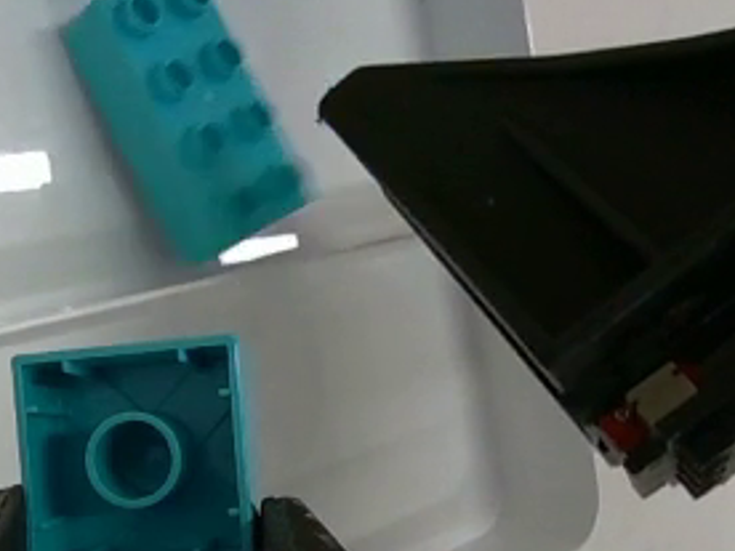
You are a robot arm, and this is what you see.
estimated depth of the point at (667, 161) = 18.7 cm
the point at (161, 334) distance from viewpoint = 26.0 cm
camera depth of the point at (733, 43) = 18.3 cm
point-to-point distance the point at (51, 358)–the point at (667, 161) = 10.9 cm
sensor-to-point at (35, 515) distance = 13.5 cm
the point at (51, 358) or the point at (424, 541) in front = The point at (51, 358)
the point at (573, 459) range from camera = 32.7 cm
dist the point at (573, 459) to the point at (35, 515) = 22.1 cm
